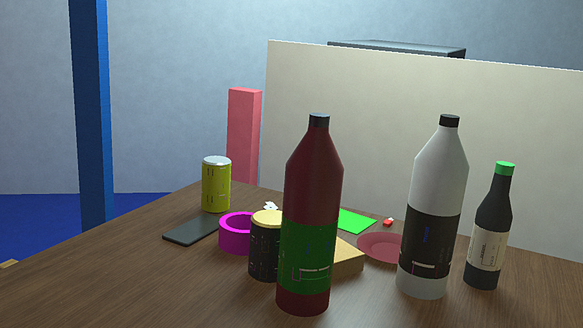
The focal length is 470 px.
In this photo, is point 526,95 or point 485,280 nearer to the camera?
point 485,280

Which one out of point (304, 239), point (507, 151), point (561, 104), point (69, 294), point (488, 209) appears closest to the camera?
point (304, 239)

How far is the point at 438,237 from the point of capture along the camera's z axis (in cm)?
77.2

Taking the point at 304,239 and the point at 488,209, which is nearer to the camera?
the point at 304,239

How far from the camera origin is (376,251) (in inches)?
37.63

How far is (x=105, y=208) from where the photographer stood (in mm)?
2034

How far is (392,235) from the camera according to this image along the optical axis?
1.014m

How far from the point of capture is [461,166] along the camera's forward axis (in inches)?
29.32

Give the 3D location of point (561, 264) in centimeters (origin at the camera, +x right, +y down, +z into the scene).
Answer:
(55.6, 20.7, 97.2)

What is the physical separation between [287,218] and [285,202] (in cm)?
2.5

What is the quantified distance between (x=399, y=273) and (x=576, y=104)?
73.4 cm

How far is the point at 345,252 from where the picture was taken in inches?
34.26

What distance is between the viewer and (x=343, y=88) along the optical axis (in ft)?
4.750

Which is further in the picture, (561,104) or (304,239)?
(561,104)

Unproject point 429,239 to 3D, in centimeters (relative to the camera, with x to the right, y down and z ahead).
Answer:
(22.6, 12.3, 77.5)

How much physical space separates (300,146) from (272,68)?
2.948 ft

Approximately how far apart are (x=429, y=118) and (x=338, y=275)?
0.689m

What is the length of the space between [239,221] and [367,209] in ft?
2.095

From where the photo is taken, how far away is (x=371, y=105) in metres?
1.423

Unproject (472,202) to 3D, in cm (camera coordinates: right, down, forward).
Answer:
(52.3, 11.2, 136.6)

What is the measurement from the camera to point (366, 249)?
94.5 cm

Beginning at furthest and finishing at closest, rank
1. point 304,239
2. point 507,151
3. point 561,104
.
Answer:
point 507,151 > point 561,104 > point 304,239

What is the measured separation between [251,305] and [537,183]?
920 mm
